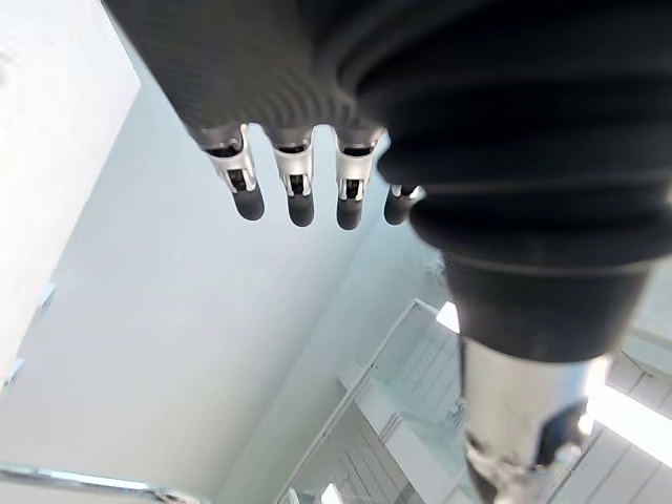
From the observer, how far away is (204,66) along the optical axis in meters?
0.070

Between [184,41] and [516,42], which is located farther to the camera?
[184,41]

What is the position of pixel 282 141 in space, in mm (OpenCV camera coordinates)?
(-24, -45, 121)

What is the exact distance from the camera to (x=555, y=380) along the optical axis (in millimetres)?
65

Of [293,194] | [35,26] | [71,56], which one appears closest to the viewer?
[293,194]

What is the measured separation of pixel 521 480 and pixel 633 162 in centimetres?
7.7

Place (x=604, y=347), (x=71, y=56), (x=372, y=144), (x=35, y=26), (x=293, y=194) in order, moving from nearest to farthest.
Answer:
(x=604, y=347) → (x=372, y=144) → (x=293, y=194) → (x=35, y=26) → (x=71, y=56)

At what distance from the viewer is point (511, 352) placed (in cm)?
6.5

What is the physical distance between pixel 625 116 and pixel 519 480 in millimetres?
83

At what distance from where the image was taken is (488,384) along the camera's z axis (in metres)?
0.073

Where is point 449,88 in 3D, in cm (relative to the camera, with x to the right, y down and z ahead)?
(1.6, -2.7, 5.1)

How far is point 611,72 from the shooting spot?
0.043 m

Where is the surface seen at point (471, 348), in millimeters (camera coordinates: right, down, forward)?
(28, 20, 73)

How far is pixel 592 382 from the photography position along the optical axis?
0.224 ft

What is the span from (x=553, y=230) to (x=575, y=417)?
0.049 meters

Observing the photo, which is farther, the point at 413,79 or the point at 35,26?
the point at 35,26

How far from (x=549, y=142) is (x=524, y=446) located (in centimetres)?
6.8

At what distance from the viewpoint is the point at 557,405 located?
68 mm

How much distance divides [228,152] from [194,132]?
17 mm

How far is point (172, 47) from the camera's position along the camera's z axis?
0.215 ft

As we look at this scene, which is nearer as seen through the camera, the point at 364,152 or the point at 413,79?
the point at 413,79

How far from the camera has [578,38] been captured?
0.041 meters

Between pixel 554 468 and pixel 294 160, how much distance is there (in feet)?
0.463
